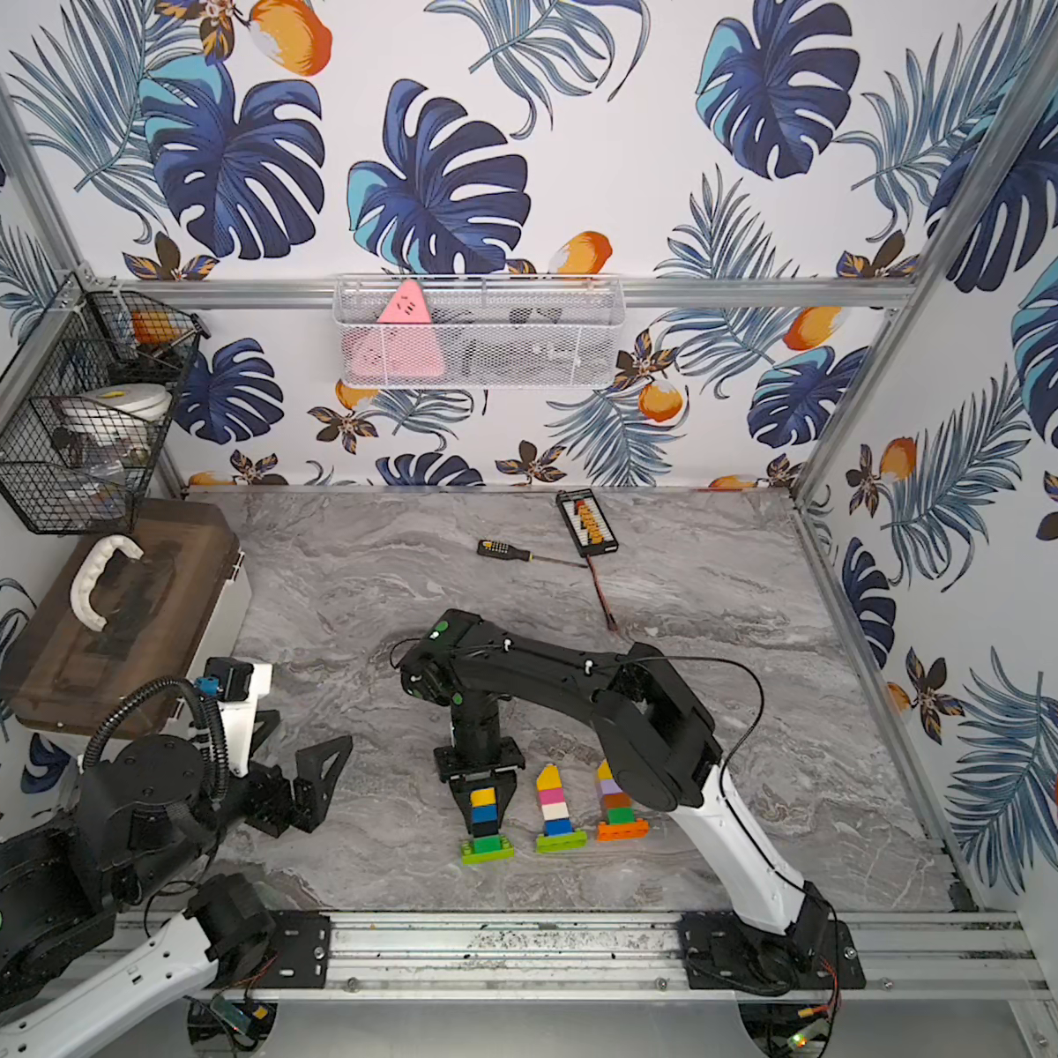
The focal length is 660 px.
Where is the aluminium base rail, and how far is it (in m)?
(458, 952), 0.772 m
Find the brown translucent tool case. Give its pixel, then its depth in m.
(132, 606), 0.841 m
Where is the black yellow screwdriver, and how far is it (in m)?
(485, 546), 1.117 m
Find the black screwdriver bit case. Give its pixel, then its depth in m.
(592, 532), 1.148 m
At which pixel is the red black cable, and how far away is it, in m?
(594, 571), 1.111 m
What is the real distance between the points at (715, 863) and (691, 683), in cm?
20.4
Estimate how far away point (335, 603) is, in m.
1.074
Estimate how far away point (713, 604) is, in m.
1.079
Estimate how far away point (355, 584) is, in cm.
110.0
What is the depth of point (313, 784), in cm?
53.7
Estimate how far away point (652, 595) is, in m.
1.088
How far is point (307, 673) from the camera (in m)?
0.995
